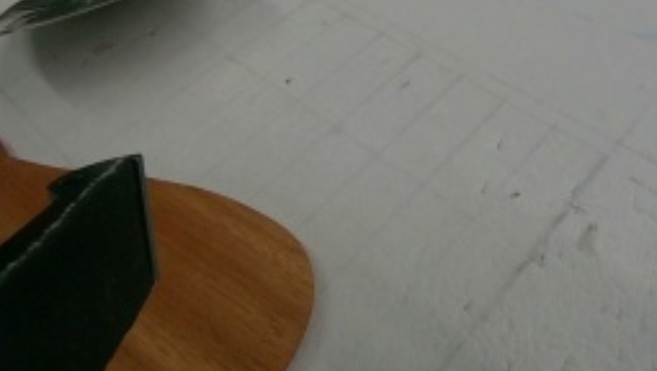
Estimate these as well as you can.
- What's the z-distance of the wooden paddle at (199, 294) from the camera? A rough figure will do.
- 16 cm.
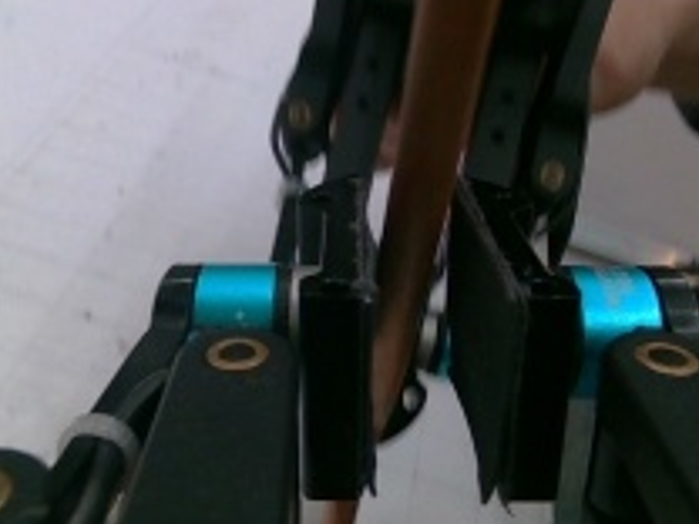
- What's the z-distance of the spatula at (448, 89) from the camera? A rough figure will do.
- 7 cm.
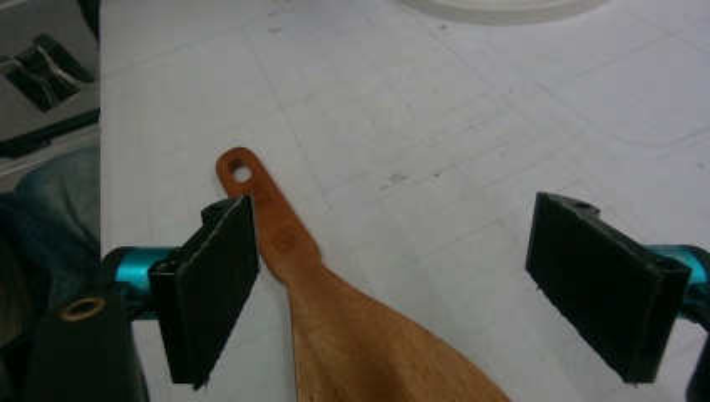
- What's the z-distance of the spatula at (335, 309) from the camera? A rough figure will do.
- 15 cm.
